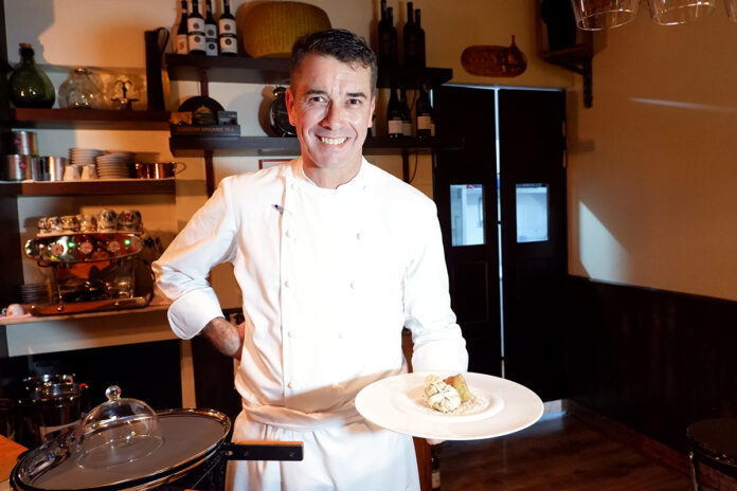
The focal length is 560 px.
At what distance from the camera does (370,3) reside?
10.7 feet

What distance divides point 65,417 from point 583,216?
3161 mm

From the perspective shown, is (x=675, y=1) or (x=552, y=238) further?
(x=552, y=238)

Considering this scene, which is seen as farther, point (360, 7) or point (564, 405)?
point (564, 405)

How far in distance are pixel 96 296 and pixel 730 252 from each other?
307cm

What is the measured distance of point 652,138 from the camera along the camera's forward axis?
3.15 metres

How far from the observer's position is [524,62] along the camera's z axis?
3.58m

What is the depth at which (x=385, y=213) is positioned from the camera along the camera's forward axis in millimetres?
1459

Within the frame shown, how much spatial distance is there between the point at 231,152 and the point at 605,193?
229cm

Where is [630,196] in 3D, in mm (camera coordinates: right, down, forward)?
(1561, -293, 3336)

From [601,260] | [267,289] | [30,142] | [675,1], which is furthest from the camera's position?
[601,260]

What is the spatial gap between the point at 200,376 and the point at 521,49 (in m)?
2.81

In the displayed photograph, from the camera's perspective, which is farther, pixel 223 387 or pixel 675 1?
pixel 223 387

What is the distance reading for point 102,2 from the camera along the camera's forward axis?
2842 mm

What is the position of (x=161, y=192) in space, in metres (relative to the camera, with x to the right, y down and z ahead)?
(-1.07, -0.28, 2.90)

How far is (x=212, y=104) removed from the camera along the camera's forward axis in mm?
2852

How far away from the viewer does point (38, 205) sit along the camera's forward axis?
2.94m

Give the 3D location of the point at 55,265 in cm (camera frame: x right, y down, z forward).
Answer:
(-145, 9, 259)

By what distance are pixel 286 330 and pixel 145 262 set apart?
1.98 meters

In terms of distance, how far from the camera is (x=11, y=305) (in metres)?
2.63

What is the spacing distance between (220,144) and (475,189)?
1694mm

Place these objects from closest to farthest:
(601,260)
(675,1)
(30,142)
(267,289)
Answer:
(675,1), (267,289), (30,142), (601,260)

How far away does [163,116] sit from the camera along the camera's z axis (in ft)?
9.32
